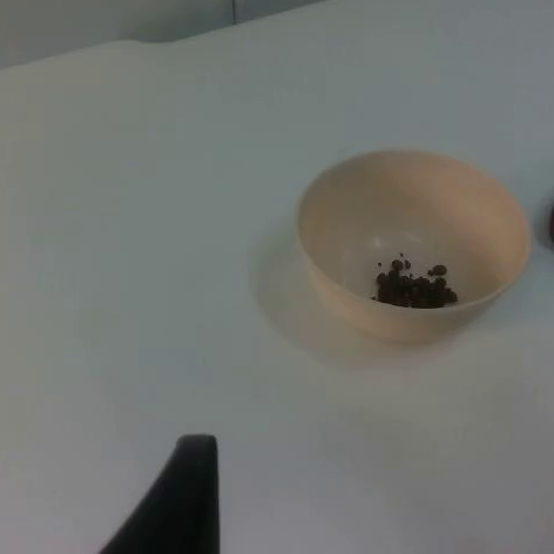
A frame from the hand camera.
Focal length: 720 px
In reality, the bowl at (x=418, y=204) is 14.4 cm wide.
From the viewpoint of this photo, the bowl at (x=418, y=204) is 52.2 cm away.
